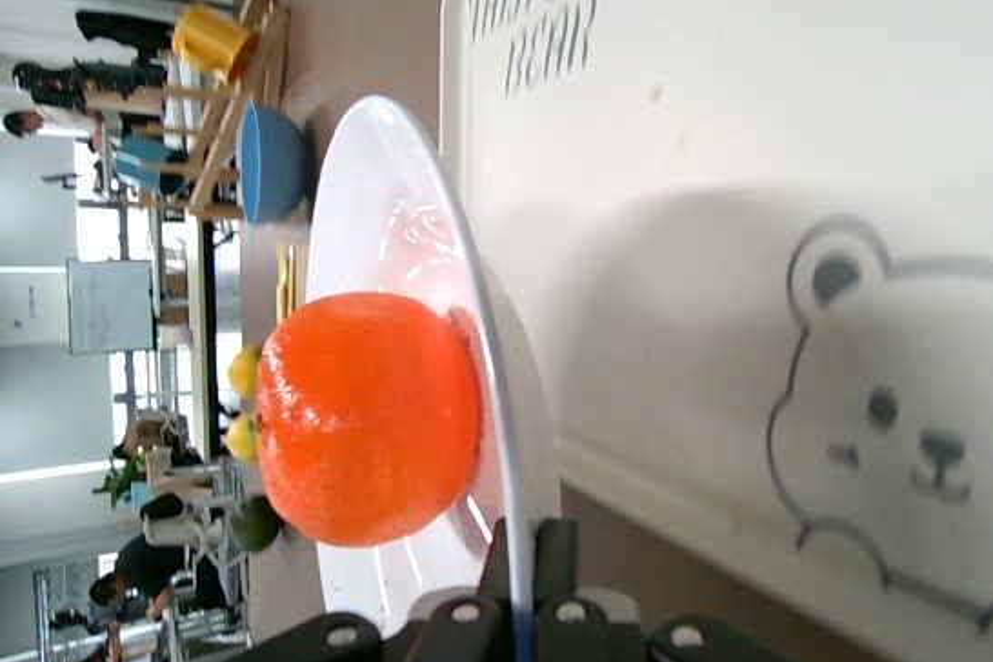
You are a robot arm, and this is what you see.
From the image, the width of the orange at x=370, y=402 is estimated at fifty-eight millimetres.
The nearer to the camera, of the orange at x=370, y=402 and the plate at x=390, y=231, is the orange.
